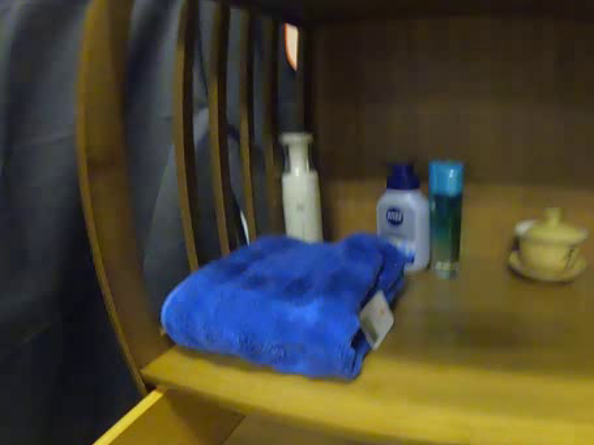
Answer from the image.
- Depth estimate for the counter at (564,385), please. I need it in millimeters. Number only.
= 227
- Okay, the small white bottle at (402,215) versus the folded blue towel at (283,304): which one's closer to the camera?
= folded blue towel
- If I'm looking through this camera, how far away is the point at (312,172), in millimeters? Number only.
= 506
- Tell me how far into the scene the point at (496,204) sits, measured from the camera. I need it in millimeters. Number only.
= 490
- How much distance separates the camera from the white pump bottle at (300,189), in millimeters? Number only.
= 501
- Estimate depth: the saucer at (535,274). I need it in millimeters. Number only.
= 406
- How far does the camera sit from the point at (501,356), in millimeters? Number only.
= 279
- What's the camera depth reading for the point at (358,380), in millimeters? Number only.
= 278
